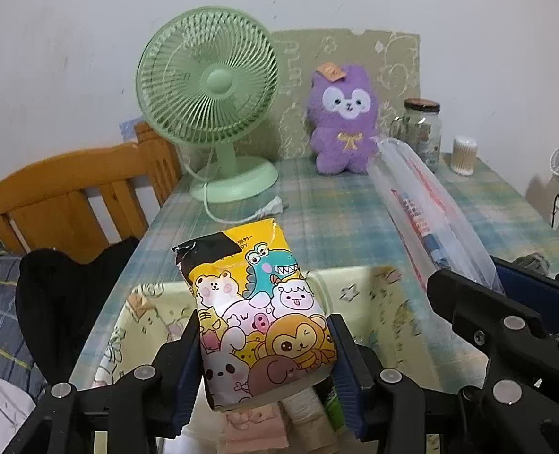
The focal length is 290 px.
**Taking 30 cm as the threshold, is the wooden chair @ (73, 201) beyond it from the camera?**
Yes

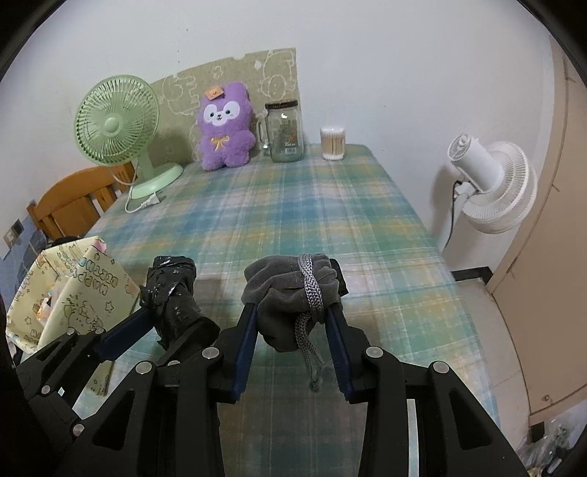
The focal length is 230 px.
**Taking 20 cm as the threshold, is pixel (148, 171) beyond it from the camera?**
Yes

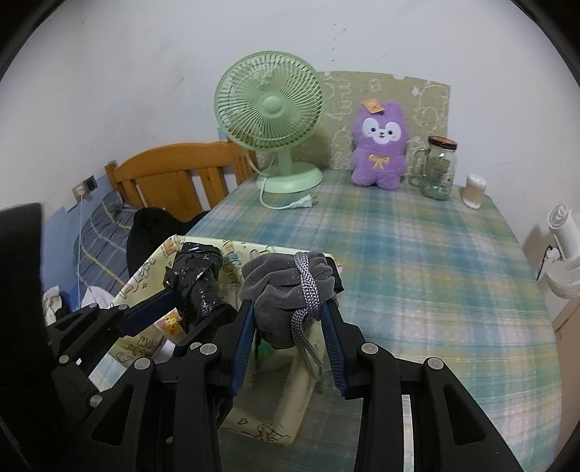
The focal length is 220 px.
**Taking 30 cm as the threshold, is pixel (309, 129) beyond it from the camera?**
Yes

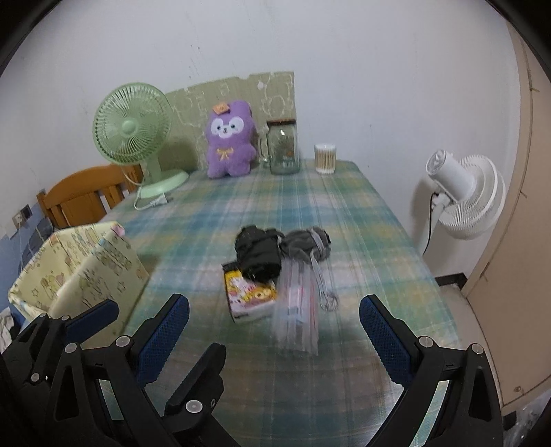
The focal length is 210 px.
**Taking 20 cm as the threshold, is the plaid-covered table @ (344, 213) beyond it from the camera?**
Yes

